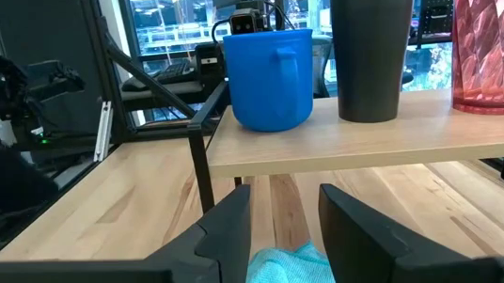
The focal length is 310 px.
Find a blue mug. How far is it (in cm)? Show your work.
Pixel: (269, 55)
Opposite edges: (267, 32), (274, 131)
Apparent size = √((274 − 267)² + (131 − 32)²) = 99 px
Real size ≈ 8.9 cm
Depth = focal length × real size ÷ apparent size = 310 × 8.9 ÷ 99 = 27.9 cm
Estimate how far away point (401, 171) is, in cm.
50.8
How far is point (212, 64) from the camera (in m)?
1.07
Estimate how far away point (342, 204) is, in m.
0.09
